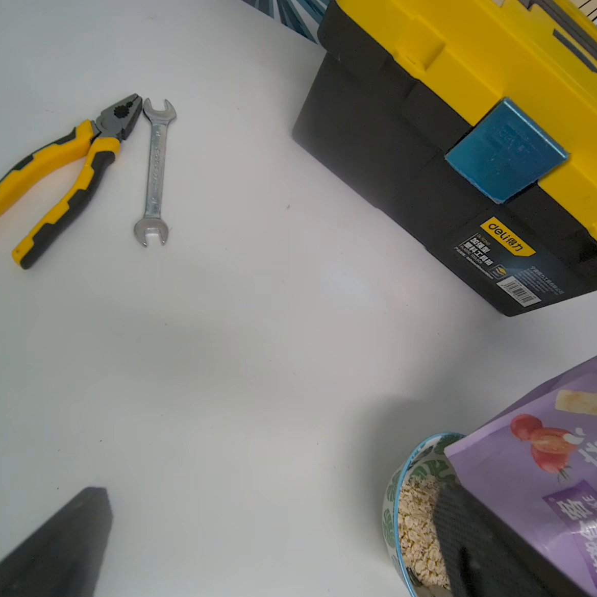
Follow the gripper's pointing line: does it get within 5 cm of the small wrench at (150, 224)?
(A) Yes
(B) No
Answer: B
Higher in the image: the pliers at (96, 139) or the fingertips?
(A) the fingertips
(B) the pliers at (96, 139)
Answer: B
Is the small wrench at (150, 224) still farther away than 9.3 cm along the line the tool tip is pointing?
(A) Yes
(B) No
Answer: A
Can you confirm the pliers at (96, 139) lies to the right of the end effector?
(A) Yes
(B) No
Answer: B
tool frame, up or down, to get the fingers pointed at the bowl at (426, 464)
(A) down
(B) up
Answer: A
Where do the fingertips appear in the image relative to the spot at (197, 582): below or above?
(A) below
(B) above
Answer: B
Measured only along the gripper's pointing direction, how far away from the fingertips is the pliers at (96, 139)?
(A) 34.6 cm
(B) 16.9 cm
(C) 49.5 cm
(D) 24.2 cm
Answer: D
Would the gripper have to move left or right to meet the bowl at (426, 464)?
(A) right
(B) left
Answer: A
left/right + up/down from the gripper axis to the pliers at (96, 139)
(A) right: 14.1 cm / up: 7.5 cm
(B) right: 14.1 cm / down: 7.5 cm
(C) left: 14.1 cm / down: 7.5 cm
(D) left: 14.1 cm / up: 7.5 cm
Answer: D
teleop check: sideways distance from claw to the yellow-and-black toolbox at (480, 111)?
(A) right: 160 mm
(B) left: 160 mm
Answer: A
